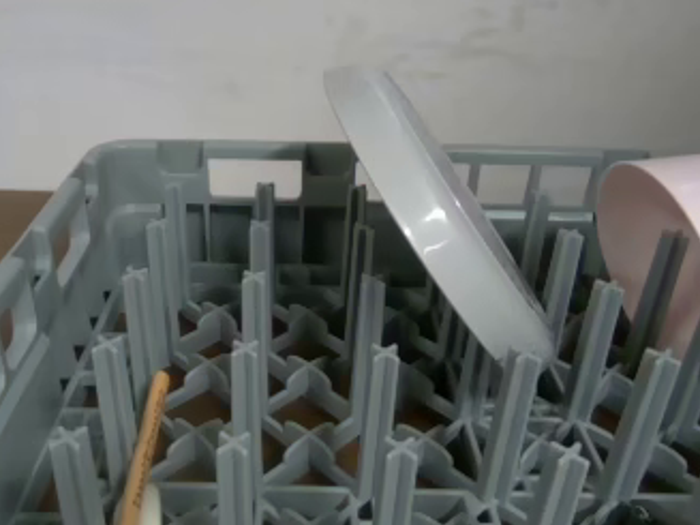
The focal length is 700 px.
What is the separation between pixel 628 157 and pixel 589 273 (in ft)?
0.259

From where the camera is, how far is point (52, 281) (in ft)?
1.092

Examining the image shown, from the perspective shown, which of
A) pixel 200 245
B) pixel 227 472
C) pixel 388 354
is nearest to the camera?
pixel 227 472

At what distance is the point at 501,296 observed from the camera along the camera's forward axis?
28.6cm

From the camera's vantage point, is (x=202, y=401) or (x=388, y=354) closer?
(x=388, y=354)

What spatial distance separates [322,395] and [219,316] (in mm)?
89

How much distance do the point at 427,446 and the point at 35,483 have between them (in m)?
0.180

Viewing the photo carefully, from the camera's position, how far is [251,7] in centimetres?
56.4

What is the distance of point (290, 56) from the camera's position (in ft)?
1.915

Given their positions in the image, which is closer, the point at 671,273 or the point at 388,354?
the point at 388,354

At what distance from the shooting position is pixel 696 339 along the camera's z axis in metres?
0.332

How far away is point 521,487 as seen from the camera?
32.5 centimetres

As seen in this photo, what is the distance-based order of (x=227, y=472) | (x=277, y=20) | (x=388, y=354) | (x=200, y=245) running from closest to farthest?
(x=227, y=472) < (x=388, y=354) < (x=200, y=245) < (x=277, y=20)

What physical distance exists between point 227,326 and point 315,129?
0.853ft

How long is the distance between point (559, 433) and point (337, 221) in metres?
0.196

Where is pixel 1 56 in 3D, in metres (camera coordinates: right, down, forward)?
(-0.296, -0.175, 0.565)

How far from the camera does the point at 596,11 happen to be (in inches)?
23.02

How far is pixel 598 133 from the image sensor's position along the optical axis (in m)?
0.632

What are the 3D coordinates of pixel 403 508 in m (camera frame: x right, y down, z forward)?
(0.017, 0.081, 0.229)

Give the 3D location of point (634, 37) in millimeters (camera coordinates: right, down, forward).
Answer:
(231, -184, 596)

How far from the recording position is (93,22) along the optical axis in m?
0.559

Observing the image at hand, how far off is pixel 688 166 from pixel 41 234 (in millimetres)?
310

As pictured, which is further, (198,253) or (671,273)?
(198,253)
